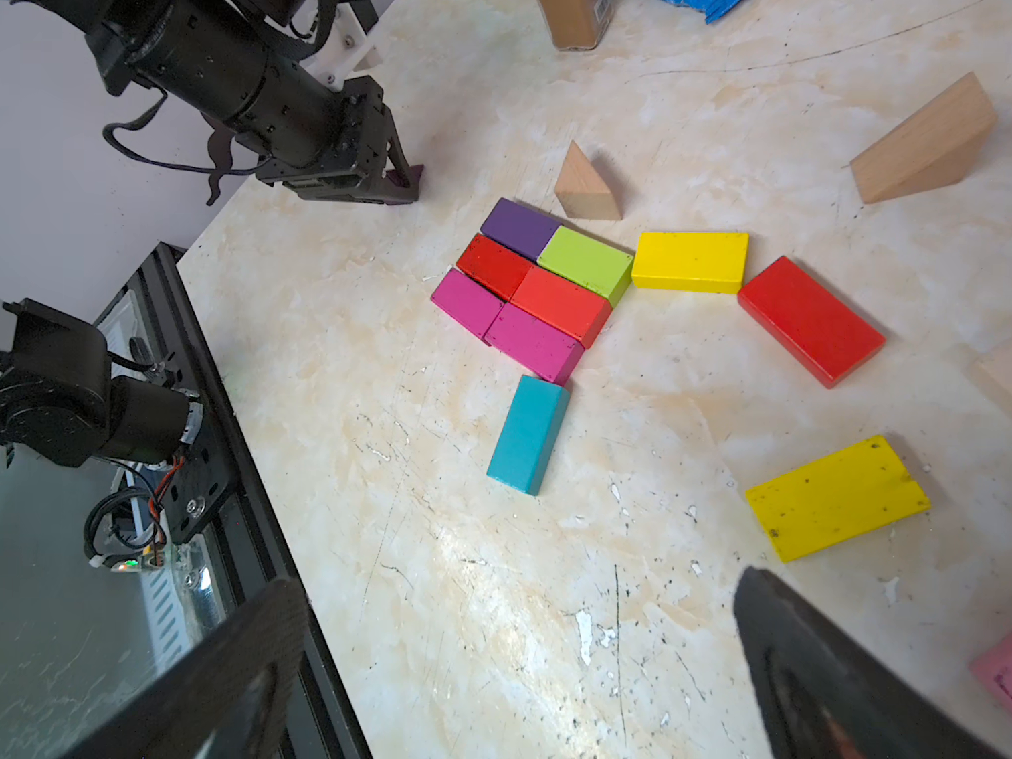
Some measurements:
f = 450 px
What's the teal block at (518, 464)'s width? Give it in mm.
32 mm.

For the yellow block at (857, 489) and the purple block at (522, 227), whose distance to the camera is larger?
The purple block.

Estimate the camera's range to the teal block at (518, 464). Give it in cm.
26.2 cm.

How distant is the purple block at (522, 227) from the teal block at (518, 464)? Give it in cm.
15.7 cm.

